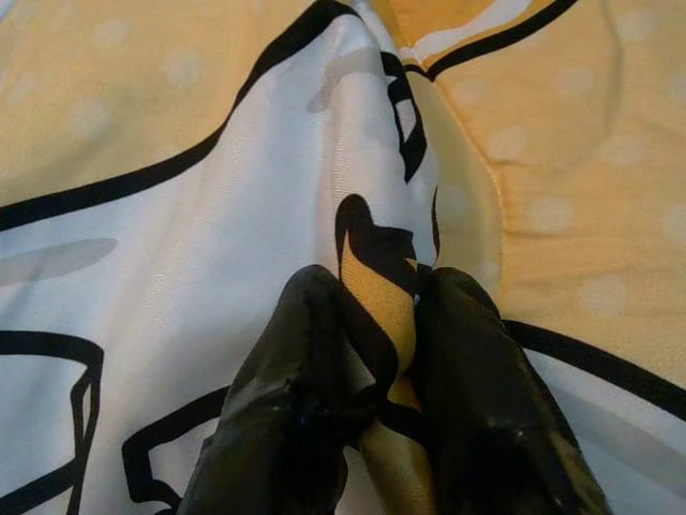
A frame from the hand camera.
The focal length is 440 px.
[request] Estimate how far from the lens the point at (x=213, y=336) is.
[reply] around 0.100 m
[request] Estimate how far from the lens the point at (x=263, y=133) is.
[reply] around 0.115 m
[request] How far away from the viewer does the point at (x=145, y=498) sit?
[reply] around 0.100 m
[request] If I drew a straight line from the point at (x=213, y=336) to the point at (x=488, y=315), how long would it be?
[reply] around 0.061 m
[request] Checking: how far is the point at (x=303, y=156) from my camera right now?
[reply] around 0.116 m
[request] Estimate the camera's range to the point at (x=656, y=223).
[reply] around 0.105 m
